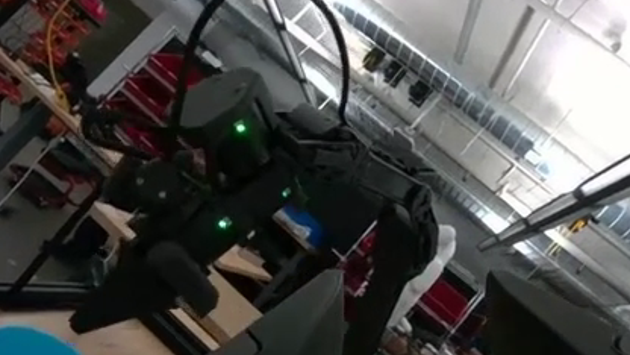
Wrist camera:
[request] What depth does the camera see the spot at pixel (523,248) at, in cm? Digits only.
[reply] 486.1
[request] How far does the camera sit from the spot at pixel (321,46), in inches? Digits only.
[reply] 203.2
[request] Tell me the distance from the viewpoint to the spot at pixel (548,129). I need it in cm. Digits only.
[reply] 384.4
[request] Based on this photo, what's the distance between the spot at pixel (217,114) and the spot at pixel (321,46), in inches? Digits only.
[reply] 195.4
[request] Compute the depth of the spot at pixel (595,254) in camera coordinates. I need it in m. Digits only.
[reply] 4.355
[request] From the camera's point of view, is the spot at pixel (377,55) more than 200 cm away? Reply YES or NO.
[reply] YES
